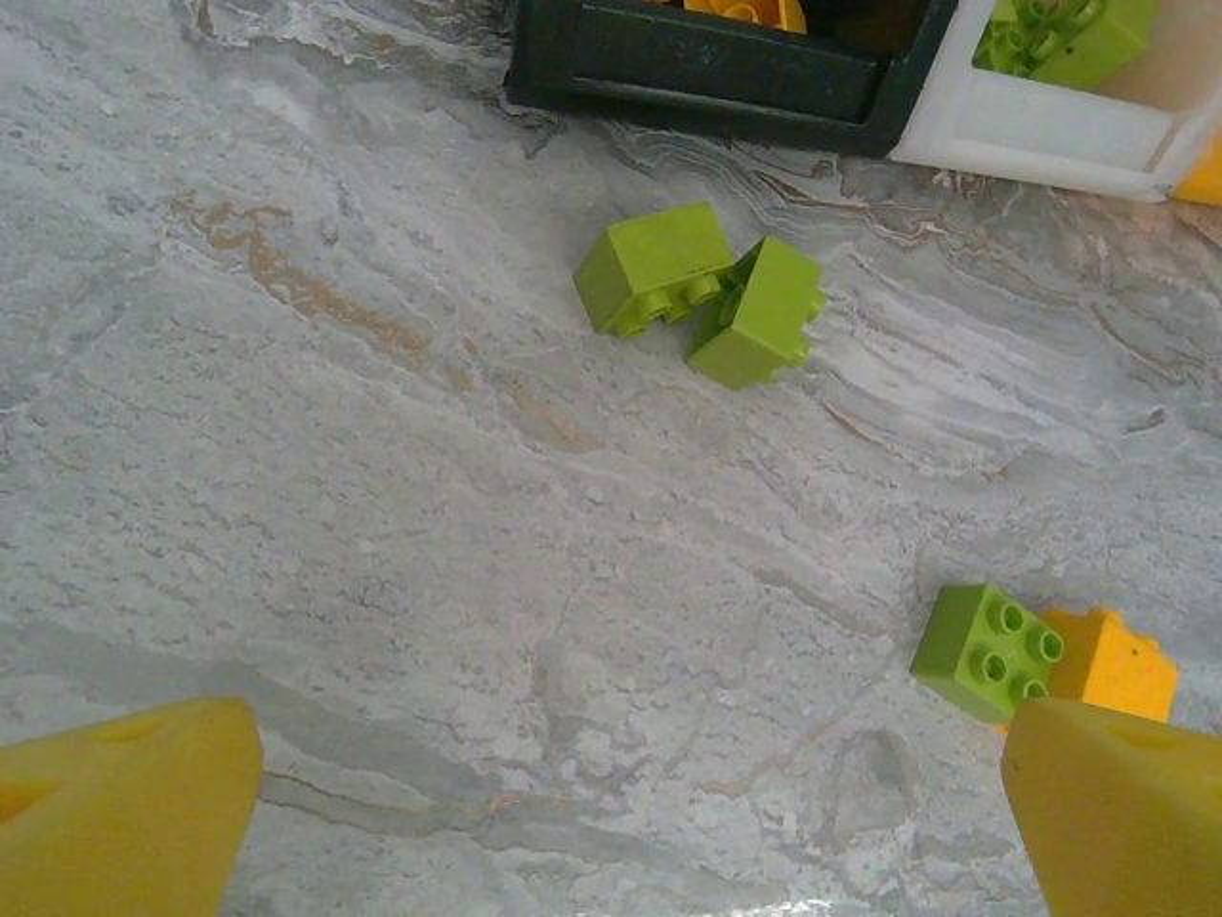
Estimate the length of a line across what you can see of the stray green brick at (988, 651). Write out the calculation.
Real size ≈ 3.5 cm
Edges: (957, 703), (1018, 604)
Size in the image = sqrt((1018 - 957)^2 + (703 - 604)^2) = 116 px
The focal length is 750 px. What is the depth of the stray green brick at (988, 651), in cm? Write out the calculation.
Depth = focal length * real size / size in the image = 750 * 3.5 / 116 = 22.6 cm
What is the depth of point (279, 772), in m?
0.170
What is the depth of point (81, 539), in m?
0.166
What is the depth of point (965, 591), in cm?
22.9
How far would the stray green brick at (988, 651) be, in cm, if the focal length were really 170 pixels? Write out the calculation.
Depth = focal length * real size / size in the image = 170 * 3.5 / 116 = 5.1 cm
